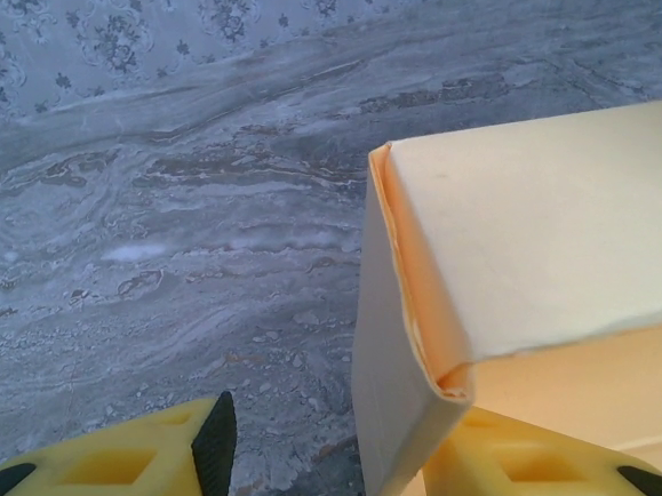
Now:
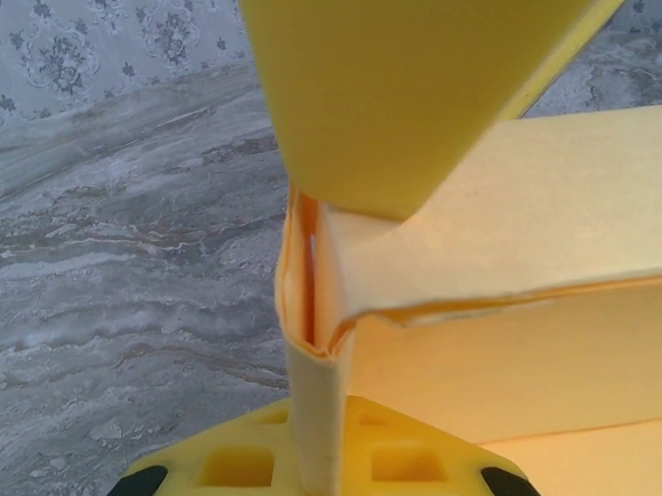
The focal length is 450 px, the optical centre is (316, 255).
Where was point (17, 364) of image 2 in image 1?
[228, 260]
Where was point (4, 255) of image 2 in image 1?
[200, 176]
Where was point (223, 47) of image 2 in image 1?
[370, 1]
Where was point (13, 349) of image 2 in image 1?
[222, 249]
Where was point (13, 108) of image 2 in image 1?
[186, 52]
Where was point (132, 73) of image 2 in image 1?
[286, 24]
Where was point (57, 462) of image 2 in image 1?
[271, 334]
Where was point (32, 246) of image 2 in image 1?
[222, 171]
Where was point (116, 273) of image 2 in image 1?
[296, 200]
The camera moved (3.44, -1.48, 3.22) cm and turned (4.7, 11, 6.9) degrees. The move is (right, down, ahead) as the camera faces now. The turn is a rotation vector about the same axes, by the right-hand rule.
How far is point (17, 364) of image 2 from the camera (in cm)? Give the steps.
Same point in image 1: (228, 260)
Lens distortion: small
Corrected for the turn = (228, 260) rotated by (-4.7, -11, -6.9) degrees = (137, 315)
Parallax in x = 137 - 17 = 120 px
Pixels from centre = 137 - 316 = -179 px
Depth = (focal length × move right - pixels from centre × move ahead) / parallax = (450 × 3.44 - (-179) × 3.22) / 120 = (1548 - (-576.38)) / 120 = 2124.38 / 120 = 17.7 cm
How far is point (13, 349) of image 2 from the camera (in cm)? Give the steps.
Same point in image 1: (222, 249)
Lens distortion: small
Corrected for the turn = (222, 249) rotated by (-4.7, -11, -6.9) degrees = (129, 304)
Parallax in x = 129 - 13 = 116 px
Pixels from centre = 129 - 316 = -187 px
Depth = (focal length × move right - pixels from centre × move ahead) / parallax = (450 × 3.44 - (-187) × 3.22) / 116 = (1548 - (-602.14)) / 116 = 2150.14 / 116 = 18.5 cm
